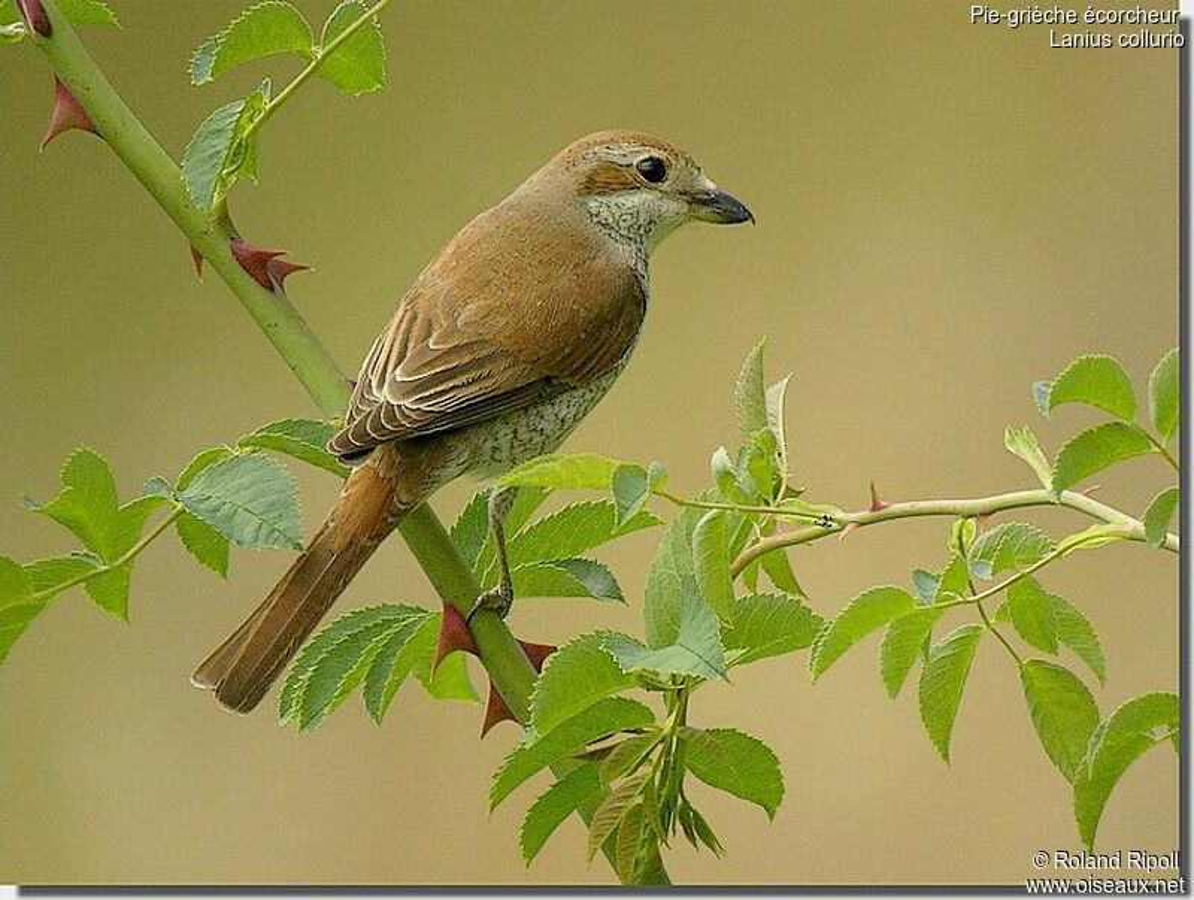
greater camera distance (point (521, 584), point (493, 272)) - point (493, 272)
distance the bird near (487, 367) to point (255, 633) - 10 cm
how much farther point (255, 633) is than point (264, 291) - 6 cm
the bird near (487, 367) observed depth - 56 cm
